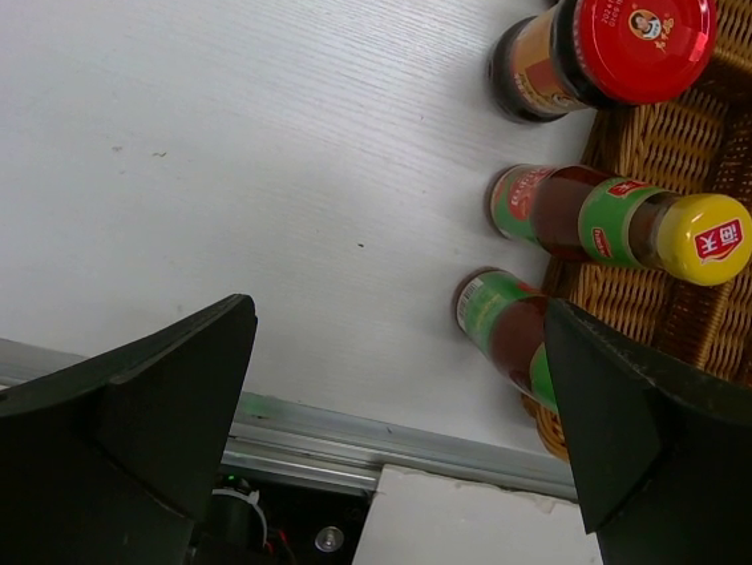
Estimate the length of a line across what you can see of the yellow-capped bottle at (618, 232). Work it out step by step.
True size ≈ 3.9 cm
Edges: (613, 264), (629, 178)
Apparent size = sqrt((629 - 613)^2 + (264 - 178)^2) = 87 px
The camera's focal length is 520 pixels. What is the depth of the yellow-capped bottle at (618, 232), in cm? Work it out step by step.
Depth = focal length * true size / apparent size = 520 * 3.9 / 87 = 23.3 cm
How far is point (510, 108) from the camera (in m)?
0.336
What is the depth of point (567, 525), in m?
0.412
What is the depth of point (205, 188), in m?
0.328
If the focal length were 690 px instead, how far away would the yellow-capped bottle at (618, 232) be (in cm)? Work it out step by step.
Depth = focal length * true size / apparent size = 690 * 3.9 / 87 = 30.9 cm
